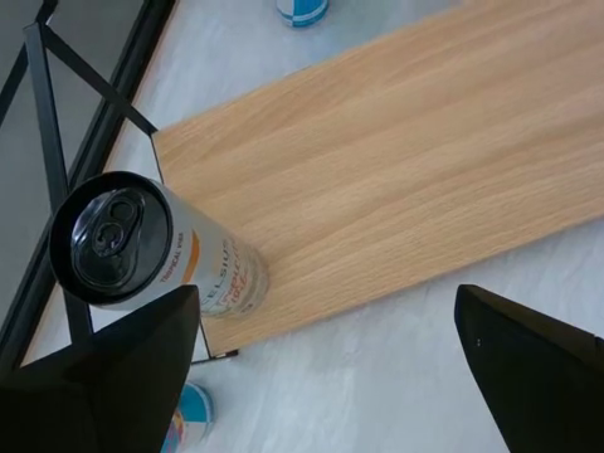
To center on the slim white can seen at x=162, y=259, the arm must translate left.
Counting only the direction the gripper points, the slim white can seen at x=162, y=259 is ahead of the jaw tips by 4.6 cm.
